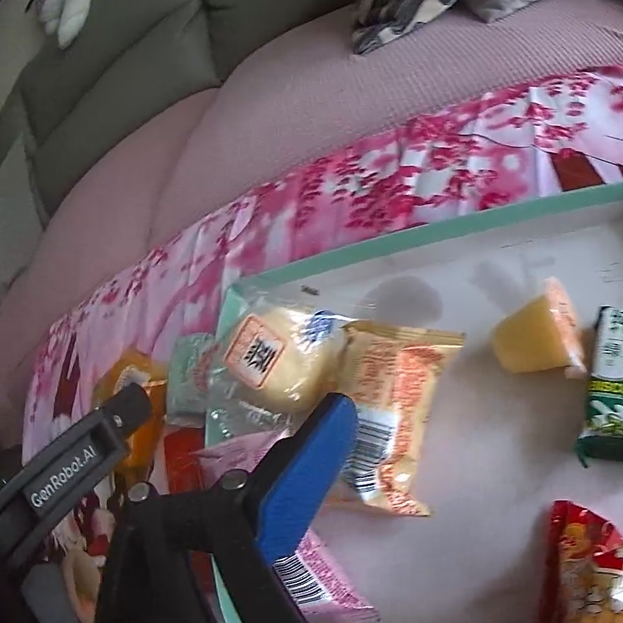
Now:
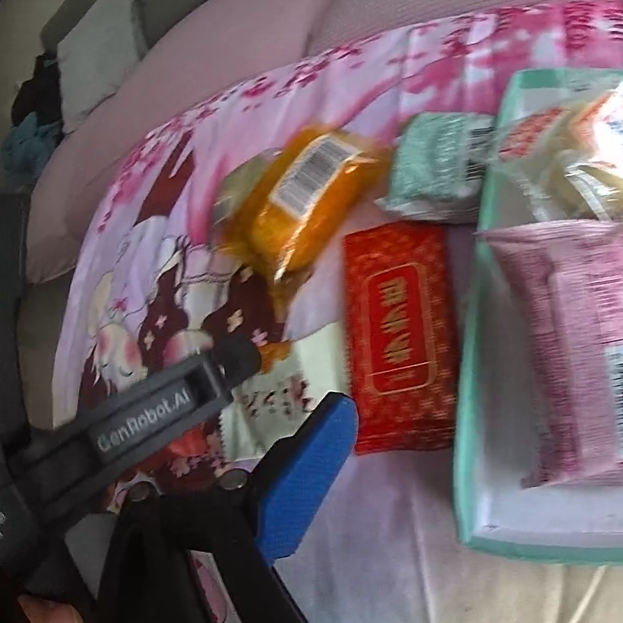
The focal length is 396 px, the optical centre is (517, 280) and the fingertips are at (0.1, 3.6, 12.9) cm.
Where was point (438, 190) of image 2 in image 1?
[189, 407]
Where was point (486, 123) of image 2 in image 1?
[210, 343]
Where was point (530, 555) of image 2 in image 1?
out of view
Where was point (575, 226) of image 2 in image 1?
[242, 441]
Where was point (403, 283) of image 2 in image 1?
[190, 479]
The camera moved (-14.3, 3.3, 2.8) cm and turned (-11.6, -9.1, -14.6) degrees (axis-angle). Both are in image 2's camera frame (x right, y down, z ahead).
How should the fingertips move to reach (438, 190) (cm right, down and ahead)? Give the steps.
Same point in image 1: (189, 407)
Lens distortion: too large to triangulate
Estimated depth ~ 17.9 cm
Right of the camera ~ -3.7 cm
Down from the camera ~ -4.2 cm
Offset = (right, down, depth) - fingertips = (-3.7, -4.2, 17.9) - (0.1, 3.6, 12.9) = (-3.8, -7.8, 5.0) cm
Between the fingers? no
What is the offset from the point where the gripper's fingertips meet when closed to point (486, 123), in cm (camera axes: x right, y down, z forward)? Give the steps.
Same point in image 1: (210, 343)
Lens distortion: too large to triangulate
Estimated depth ~ 19.1 cm
Right of the camera ~ -1.6 cm
Down from the camera ~ -8.0 cm
Offset = (right, down, depth) - fingertips = (-1.6, -8.0, 19.1) - (0.1, 3.6, 12.9) = (-1.7, -11.6, 6.2) cm
Between the fingers? no
